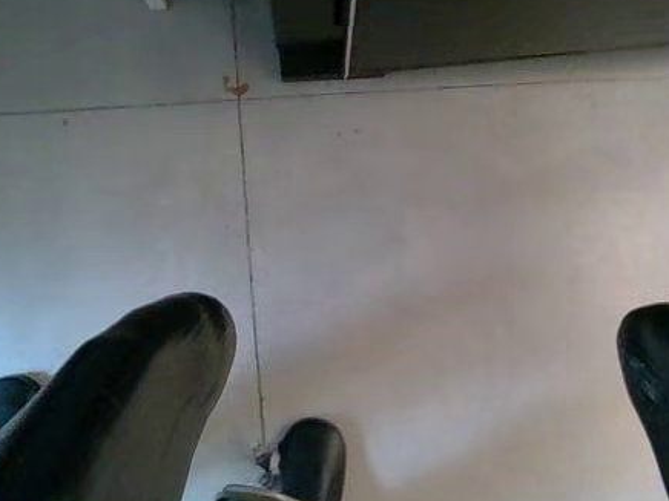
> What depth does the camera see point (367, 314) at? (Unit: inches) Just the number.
25.7
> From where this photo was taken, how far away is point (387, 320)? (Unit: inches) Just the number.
25.7
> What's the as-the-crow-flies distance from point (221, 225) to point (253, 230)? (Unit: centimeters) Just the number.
3.4
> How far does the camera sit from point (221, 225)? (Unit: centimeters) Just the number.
65.9
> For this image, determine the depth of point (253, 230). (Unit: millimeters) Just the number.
660
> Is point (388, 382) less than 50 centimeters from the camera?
nope
